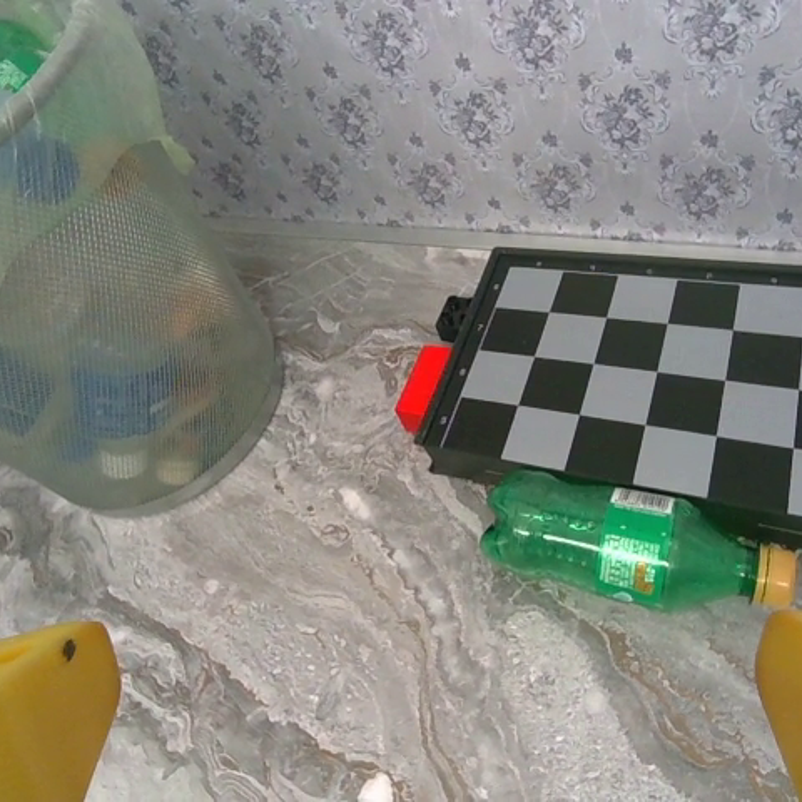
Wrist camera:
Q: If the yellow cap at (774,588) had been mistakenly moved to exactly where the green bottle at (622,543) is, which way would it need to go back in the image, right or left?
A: right
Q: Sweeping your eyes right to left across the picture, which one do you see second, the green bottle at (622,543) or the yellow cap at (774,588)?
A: the green bottle
